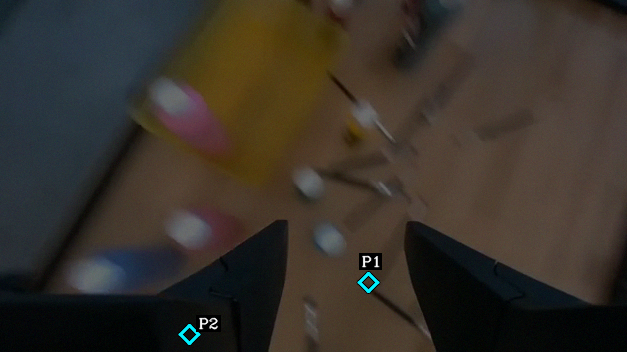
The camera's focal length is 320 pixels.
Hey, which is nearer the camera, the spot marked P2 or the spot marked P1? the spot marked P2
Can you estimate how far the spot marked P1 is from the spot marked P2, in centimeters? 43.1 centimetres
